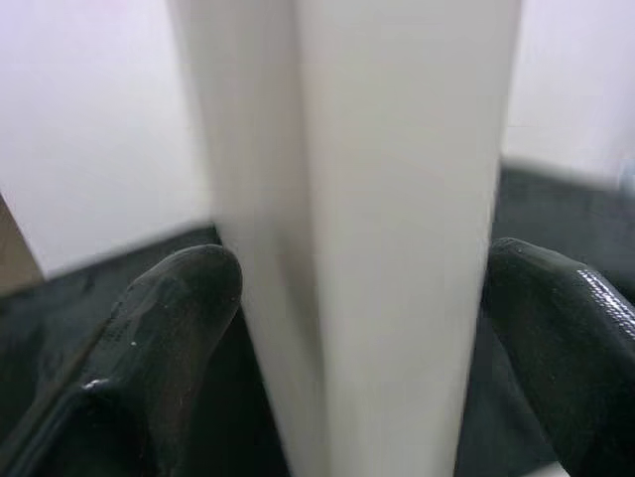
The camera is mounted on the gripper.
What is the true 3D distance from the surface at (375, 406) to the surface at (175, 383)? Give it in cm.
About 4 cm apart.
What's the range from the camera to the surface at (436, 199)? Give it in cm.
The surface at (436, 199) sits about 7 cm away.
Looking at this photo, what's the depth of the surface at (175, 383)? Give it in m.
I'd estimate 0.07 m.
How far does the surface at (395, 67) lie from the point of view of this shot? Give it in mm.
61 mm, roughly.
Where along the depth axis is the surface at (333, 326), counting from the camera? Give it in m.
The camera is 0.08 m from the surface at (333, 326).
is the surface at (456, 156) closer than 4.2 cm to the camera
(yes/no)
No.
